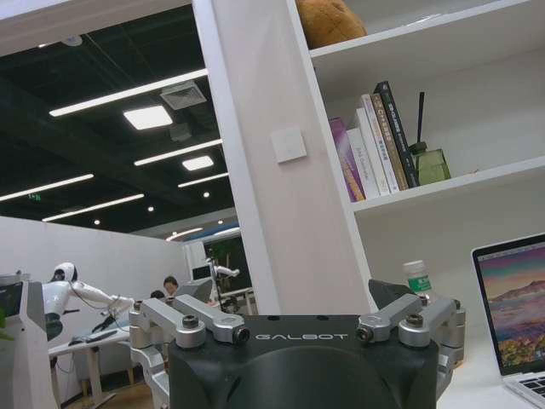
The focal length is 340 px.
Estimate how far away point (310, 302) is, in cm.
88.1
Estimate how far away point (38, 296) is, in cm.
221.3
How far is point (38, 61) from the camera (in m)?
3.829
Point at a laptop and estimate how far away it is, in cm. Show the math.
Pixel: (515, 308)
Edge pixels: (508, 242), (508, 386)
Apparent span = 386 - 242 = 144 px
Physical span: about 21.7 cm
Depth = focal length * physical span / apparent span = 340 * 21.7 / 144 = 51.2 cm
